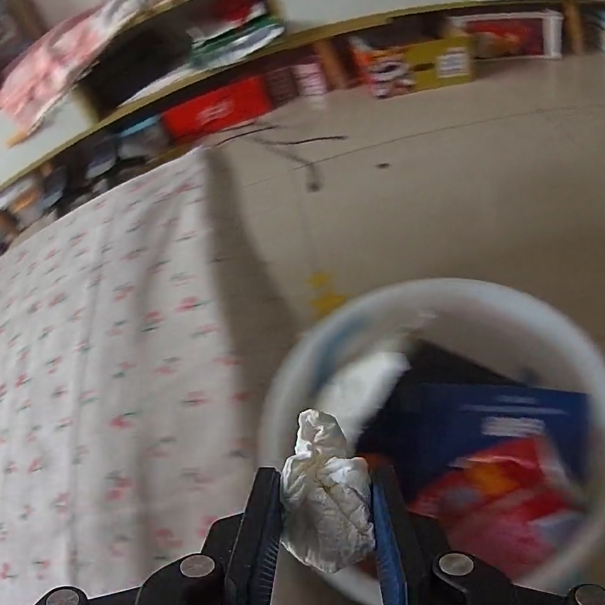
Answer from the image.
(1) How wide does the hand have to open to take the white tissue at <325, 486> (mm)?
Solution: 23 mm
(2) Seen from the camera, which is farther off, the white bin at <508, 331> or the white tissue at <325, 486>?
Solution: The white bin.
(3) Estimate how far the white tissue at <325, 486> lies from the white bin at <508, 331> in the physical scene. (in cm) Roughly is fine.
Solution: That's roughly 19 cm.
